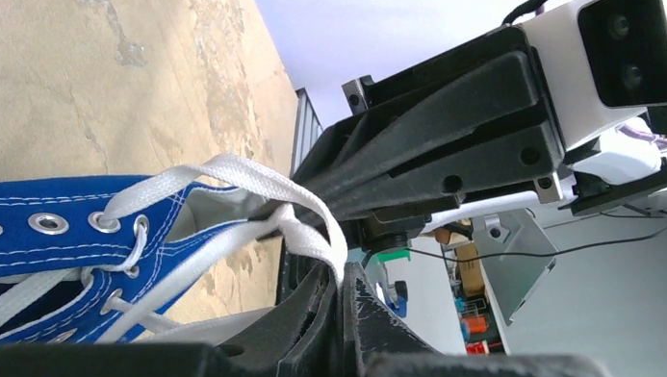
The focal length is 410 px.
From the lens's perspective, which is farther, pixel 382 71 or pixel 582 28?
pixel 382 71

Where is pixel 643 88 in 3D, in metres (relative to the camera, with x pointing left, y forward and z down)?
(-0.110, 0.139, -0.035)

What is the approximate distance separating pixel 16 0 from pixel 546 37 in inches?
9.75

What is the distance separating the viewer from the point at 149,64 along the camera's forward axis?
31.0cm

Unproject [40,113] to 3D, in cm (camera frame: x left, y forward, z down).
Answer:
(14.1, 21.0, -3.6)

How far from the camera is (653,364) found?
9.203 feet

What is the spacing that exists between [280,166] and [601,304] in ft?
11.653

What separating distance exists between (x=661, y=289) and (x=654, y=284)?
65mm

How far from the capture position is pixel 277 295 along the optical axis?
42.4 cm

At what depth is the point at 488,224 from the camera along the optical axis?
995mm

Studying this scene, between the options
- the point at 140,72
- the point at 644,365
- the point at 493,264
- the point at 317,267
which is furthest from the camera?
the point at 644,365

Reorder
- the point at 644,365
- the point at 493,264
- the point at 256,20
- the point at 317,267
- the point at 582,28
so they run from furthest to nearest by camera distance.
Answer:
the point at 644,365 → the point at 493,264 → the point at 256,20 → the point at 582,28 → the point at 317,267

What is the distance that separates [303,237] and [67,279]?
0.281 ft

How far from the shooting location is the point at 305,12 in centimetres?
63.0

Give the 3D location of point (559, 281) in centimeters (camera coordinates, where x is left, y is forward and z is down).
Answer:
(-190.4, 331.9, 78.1)

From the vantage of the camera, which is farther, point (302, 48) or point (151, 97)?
point (302, 48)

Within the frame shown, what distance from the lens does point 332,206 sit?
0.168 metres

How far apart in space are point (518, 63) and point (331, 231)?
9.4cm

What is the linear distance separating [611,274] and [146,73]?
3.913 metres

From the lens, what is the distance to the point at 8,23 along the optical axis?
0.207 meters

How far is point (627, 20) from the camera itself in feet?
0.447

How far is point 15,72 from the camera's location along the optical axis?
0.666 ft

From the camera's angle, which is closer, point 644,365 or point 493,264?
point 493,264
